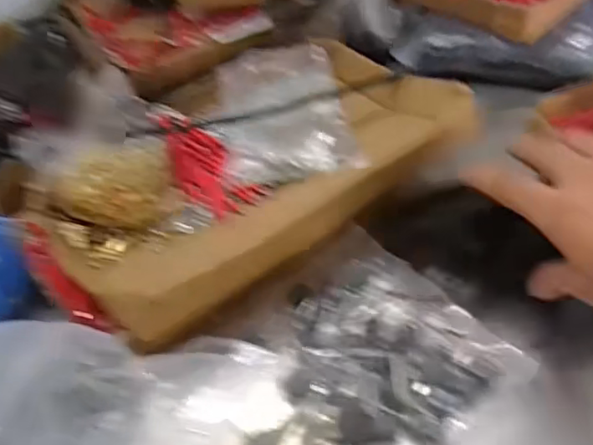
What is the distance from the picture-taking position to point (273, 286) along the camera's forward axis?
43.2 centimetres

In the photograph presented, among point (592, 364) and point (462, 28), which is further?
point (462, 28)

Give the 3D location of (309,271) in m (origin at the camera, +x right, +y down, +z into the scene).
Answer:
(0.010, 0.036, 0.441)

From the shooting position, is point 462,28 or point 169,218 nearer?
point 169,218

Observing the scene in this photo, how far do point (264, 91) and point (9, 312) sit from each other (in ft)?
0.95

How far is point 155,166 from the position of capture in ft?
1.64

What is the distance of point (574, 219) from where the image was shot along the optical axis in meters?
0.32

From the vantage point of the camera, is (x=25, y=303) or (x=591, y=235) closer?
(x=591, y=235)

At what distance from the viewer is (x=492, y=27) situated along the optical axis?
0.61 meters

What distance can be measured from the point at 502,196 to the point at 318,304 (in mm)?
147

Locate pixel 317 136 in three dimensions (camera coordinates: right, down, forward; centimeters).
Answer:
(1.9, -7.7, 53.8)

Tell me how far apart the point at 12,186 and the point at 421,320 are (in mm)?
360

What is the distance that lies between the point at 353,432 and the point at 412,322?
0.283 feet

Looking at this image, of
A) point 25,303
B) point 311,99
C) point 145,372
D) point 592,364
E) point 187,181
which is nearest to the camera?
point 145,372

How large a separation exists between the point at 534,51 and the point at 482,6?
73 mm

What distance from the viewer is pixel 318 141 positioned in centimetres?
53.3

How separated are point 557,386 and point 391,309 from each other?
0.12 m

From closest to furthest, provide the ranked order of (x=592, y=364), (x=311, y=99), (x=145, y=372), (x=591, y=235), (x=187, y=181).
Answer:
1. (x=591, y=235)
2. (x=145, y=372)
3. (x=592, y=364)
4. (x=187, y=181)
5. (x=311, y=99)

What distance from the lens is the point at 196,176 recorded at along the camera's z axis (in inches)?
20.58

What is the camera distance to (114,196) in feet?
1.57

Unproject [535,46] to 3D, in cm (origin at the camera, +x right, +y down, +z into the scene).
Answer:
(23.3, -17.2, 58.8)

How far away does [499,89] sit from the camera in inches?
23.58

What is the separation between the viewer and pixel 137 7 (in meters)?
0.74
